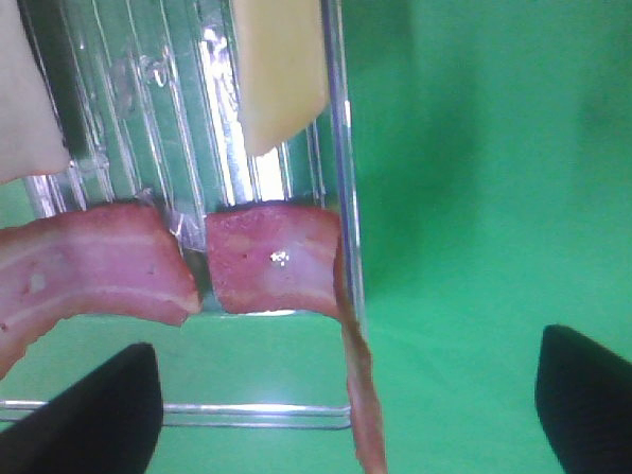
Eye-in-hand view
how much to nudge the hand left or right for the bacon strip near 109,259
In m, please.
left 0.084
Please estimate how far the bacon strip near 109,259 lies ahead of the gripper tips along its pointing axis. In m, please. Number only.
0.083
